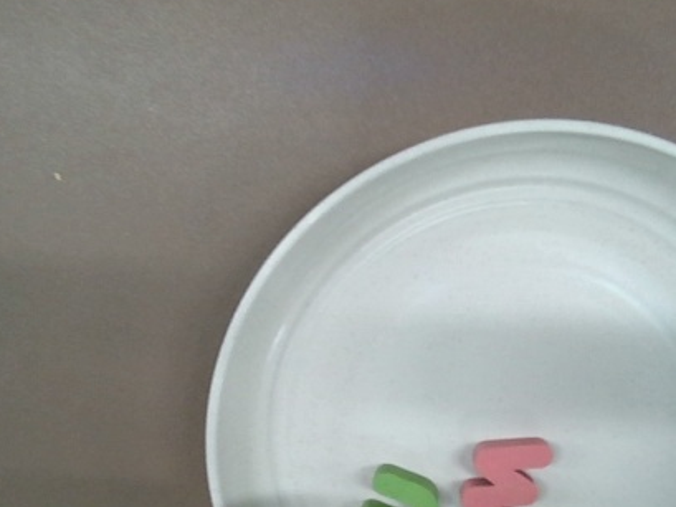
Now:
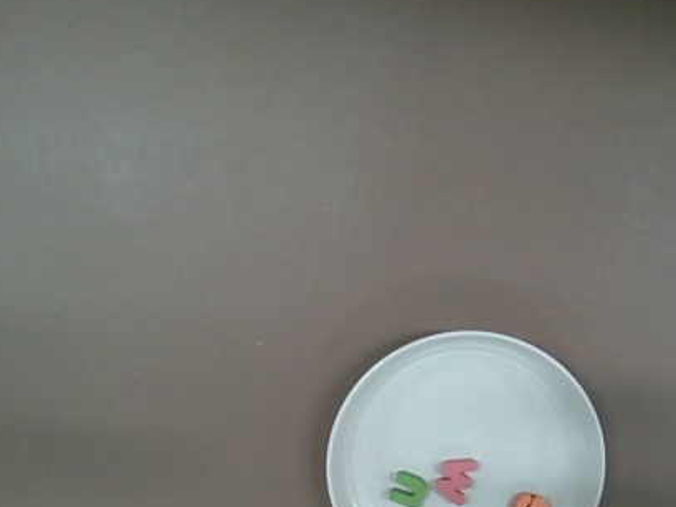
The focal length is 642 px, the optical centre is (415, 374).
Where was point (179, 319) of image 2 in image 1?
out of view
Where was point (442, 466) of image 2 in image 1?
[474, 455]
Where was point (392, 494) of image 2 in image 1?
out of view
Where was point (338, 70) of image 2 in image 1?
out of view
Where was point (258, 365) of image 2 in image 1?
[62, 225]
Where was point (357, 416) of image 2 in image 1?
[282, 341]
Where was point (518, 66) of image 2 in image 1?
out of view
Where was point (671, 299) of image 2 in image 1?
out of view
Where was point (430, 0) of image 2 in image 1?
out of view
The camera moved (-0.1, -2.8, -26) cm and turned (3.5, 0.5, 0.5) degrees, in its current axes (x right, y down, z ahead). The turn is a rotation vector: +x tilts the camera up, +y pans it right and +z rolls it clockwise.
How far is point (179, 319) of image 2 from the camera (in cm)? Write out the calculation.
Same point in image 1: out of view, so can't triangulate
Estimated depth ≈ 45.9 cm
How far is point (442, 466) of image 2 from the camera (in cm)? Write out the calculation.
Same point in image 1: (474, 455)
Lens distortion: small
Without the rotation = (474, 455) rotated by (-3.5, -0.5, -0.5) degrees = (470, 495)
Parallax in y = 495 - 466 = 29 px
Pixels from centre = 495 - 374 = 121 px
Depth = (focal length × move down - pixels from centre × move ahead) / parallax = (642 × (-2.8) - 121 × (-26)) / 29 = (-1797.6 - (-3146)) / 29 = 1348.4 / 29 = 46.5 cm
